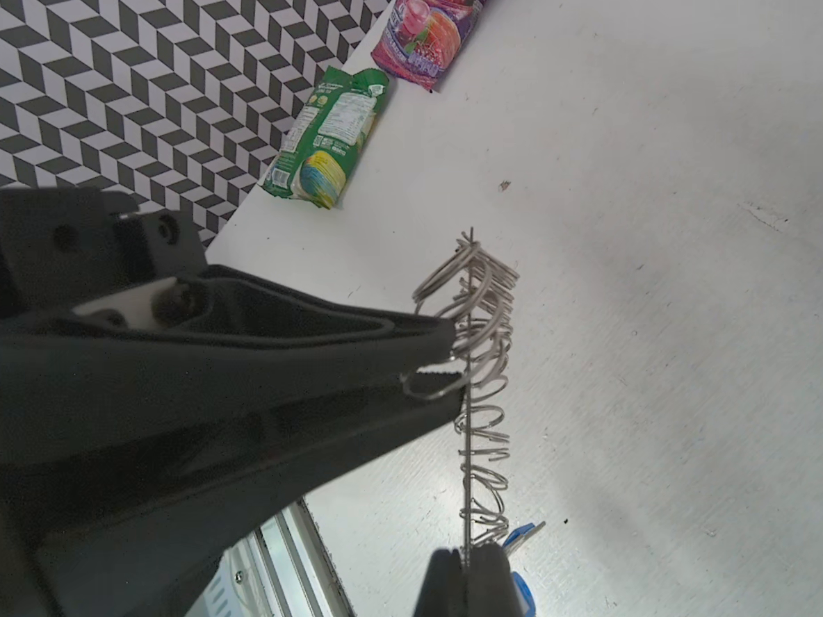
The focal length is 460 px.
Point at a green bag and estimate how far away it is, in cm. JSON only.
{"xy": [328, 140], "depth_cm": 51.6}
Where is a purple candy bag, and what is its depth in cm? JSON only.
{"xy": [425, 15], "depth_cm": 48.1}
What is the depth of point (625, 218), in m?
0.35
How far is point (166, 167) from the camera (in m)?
0.56
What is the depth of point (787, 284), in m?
0.29
